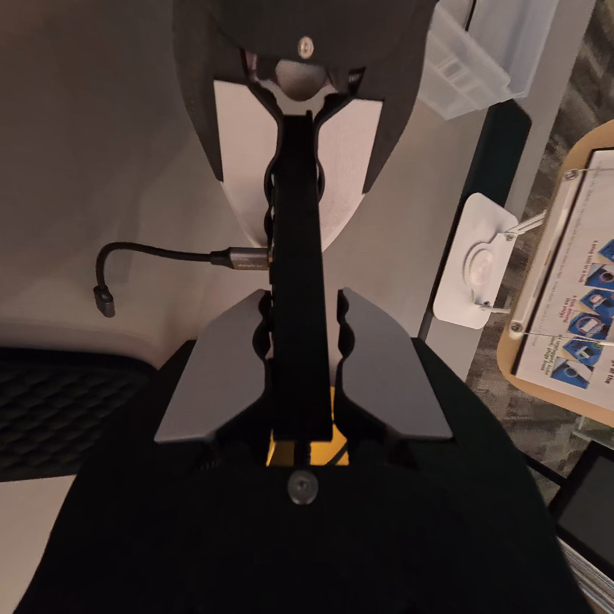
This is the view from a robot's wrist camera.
- distance from camera to the hub seen at [299, 299]?
- 10.5 centimeters
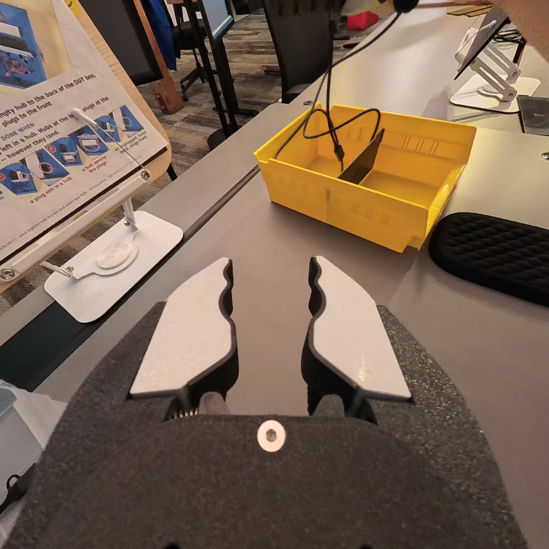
- distance from camera to the yellow bin seen at [341, 205]?
- 35.7 centimeters
